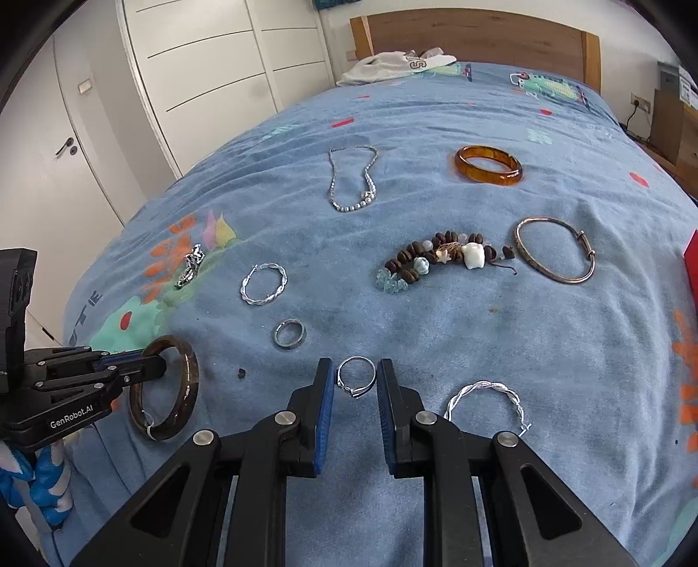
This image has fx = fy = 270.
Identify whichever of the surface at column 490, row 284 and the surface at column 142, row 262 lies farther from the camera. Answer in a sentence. When the surface at column 490, row 284 and the surface at column 142, row 262 are compared by camera distance, the farther is the surface at column 142, row 262.
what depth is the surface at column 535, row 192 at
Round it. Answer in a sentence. From where the picture was taken, the surface at column 535, row 192 is about 0.20 metres away.
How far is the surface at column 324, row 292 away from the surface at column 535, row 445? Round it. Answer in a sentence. The distance of the surface at column 324, row 292 from the surface at column 535, row 445 is about 0.15 metres.
